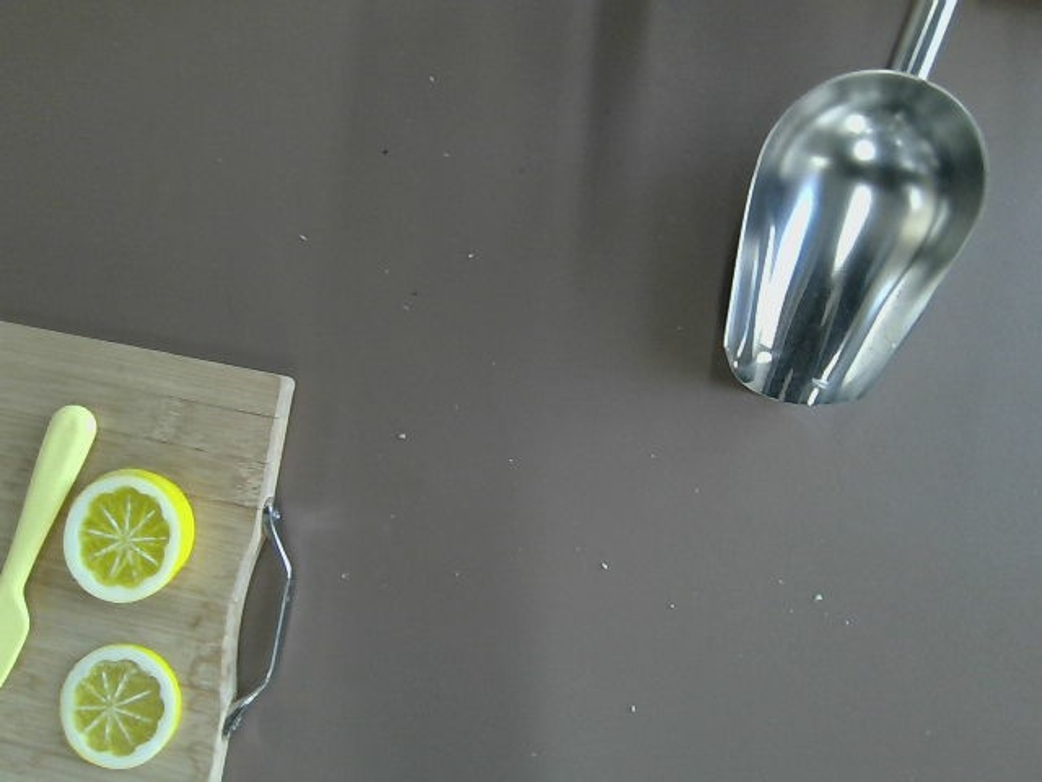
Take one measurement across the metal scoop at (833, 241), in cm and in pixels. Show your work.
Actual size ≈ 15.0 cm
Opposite edges: (747, 385), (929, 84)
Size in the image = √((929 - 747)² + (385 - 84)²) = 352 px
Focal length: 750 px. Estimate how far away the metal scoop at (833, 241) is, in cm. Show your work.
Depth = focal length × actual size / size in the image = 750 × 15.0 / 352 = 32.0 cm
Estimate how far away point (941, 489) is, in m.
0.359
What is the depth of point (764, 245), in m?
0.340
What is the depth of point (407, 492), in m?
0.373
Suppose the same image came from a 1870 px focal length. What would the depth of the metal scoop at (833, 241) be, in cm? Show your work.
Depth = focal length × actual size / size in the image = 1870 × 15.0 / 352 = 79.7 cm
